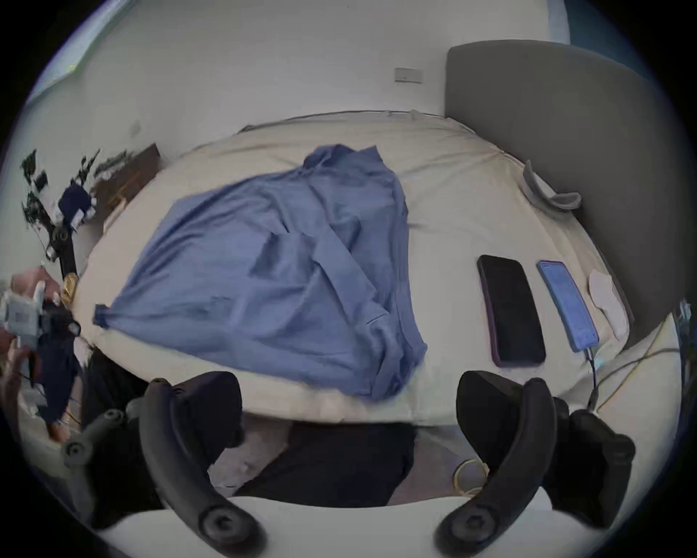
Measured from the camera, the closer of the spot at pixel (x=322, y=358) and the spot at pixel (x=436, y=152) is the spot at pixel (x=322, y=358).
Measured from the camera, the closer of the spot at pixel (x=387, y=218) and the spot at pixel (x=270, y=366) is the spot at pixel (x=270, y=366).
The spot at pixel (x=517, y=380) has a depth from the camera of 0.159 m.
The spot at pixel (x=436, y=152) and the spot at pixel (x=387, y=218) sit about 0.394 m from each other.
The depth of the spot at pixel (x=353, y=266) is 0.232 m.
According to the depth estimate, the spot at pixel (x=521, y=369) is 0.167 m from the camera.
